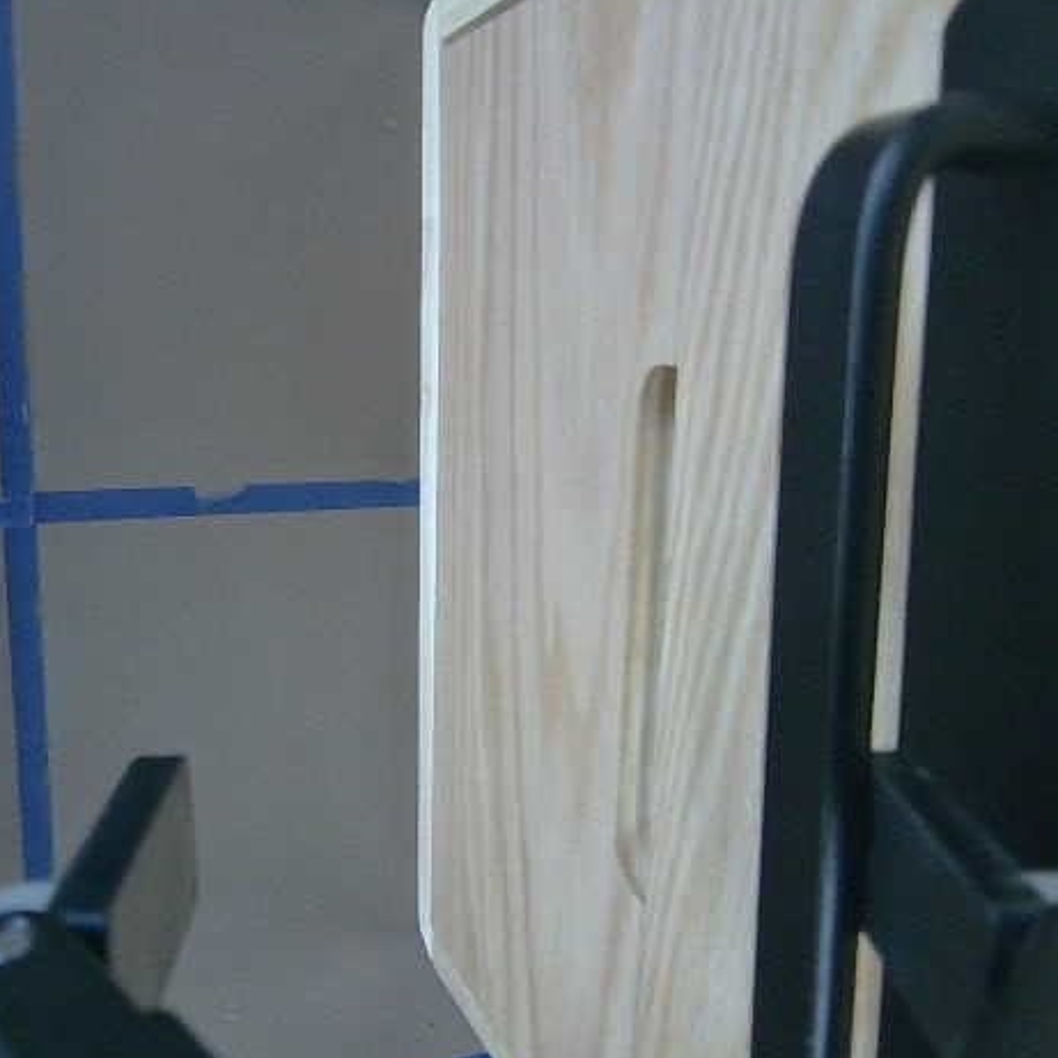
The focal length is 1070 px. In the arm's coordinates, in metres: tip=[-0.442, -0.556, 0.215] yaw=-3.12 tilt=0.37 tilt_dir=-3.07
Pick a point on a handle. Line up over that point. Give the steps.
Handle: at (866, 184)
Going straight down, the gripper lands at: (247, 531)
Gap right in the picture ≈ 0.034 m
Gap up in the picture ≈ 0.083 m
Picture right, in the arm's axes = (cos(yaw), sin(yaw)) = (cos(-3.12), sin(-3.12)) = (-1.000, -0.022)
Picture up, in the arm's axes = (-sin(yaw), cos(yaw)) = (0.022, -1.000)
Move = gap right * picture right + gap up * picture up = 0.034 * (-1.000, -0.022) + 0.083 * (0.022, -1.000) = (-0.032, -0.084) m
New position = tip + move = (-0.442, -0.556) + (-0.032, -0.084) = (-0.474, -0.640) m
Length of the move = sqrt((-0.032)^2 + (-0.084)^2) = 0.090 m
Lined up before moving (within 0.02 m)? 0.090 >= 0.02, so no
